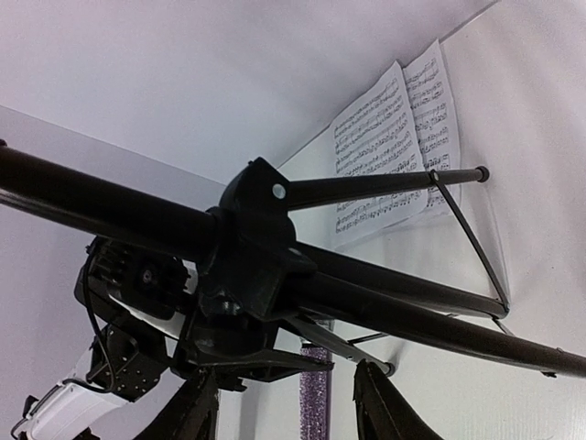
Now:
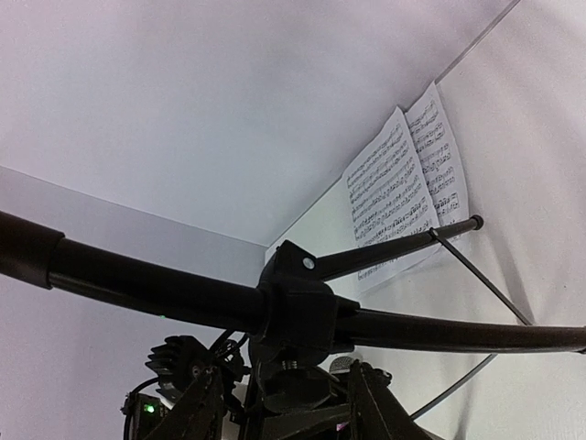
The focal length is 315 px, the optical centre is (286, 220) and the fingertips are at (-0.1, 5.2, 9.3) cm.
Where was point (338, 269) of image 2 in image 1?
[312, 199]
